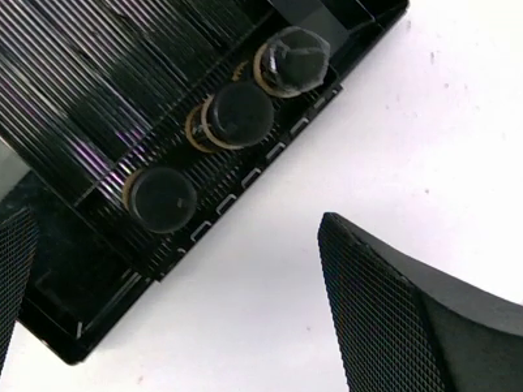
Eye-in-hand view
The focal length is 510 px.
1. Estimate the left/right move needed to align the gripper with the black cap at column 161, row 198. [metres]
The left/right displacement of the black cap at column 161, row 198 relative to the tool tip is 0.016 m left.
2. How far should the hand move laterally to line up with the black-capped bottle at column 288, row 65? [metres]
The side offset from the fingertips to the black-capped bottle at column 288, row 65 works out to 0.062 m right.
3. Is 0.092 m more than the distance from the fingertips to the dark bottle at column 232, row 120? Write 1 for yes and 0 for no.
0
